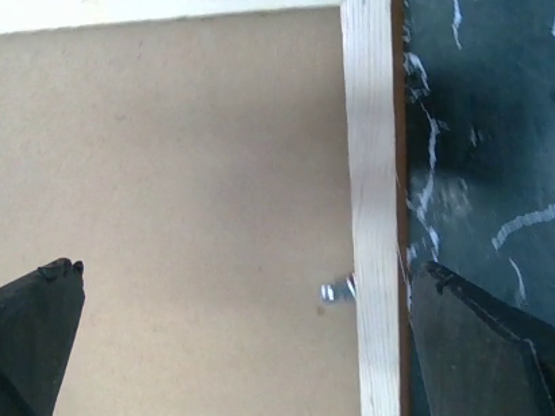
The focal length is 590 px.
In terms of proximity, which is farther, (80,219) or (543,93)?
(80,219)

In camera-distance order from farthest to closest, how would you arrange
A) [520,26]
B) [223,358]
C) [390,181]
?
[223,358]
[390,181]
[520,26]

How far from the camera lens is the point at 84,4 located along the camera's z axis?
0.689ft

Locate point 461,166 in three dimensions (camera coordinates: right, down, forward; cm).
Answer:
(6.1, -1.4, 19.5)

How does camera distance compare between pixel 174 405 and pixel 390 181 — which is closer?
pixel 390 181

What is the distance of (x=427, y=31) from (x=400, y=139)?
0.116 feet

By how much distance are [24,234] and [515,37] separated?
219mm

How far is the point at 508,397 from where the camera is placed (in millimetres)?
90

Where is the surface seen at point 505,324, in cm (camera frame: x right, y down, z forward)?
(3.8, 2.0, 9.8)

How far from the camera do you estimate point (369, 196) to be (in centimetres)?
20.5

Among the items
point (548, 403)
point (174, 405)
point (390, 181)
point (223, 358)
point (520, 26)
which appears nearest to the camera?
point (548, 403)

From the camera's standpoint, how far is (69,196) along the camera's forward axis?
0.252 m

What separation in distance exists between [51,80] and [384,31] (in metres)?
0.137

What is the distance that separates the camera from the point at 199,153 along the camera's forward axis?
225 millimetres

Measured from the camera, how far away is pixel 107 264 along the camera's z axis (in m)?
0.256

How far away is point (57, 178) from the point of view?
252 millimetres

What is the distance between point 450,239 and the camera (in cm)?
20.5

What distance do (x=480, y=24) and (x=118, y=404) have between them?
0.231 meters

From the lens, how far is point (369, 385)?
23.0 cm

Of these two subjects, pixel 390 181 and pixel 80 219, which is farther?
pixel 80 219

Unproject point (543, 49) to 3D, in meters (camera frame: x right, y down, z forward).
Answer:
(0.079, -0.047, 0.174)

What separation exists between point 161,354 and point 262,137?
114mm

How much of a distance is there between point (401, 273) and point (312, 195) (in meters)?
0.043
